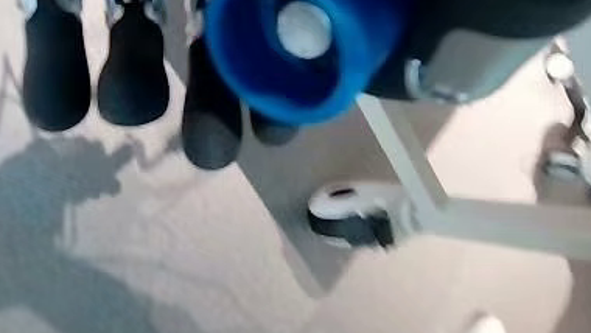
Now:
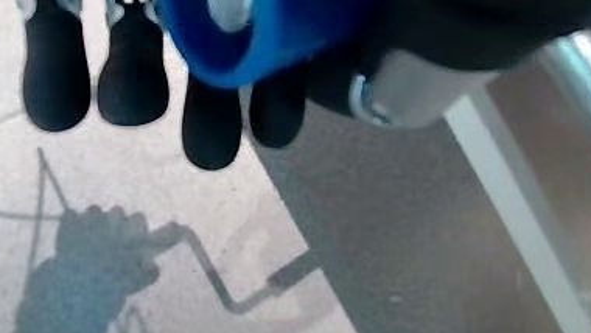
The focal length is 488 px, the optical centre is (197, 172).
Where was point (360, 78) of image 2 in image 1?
on the gripper
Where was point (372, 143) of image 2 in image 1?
hidden
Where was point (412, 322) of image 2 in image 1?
[285, 159]
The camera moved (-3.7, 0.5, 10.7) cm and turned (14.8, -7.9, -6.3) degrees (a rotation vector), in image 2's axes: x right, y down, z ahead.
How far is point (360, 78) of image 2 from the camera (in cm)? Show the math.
Match in image 1: it moves with the camera, so can't triangulate
Depth by eye ≈ 9.4 cm
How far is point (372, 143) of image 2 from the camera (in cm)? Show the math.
Match in image 1: hidden, so can't triangulate
Depth by eye ≈ 67.9 cm
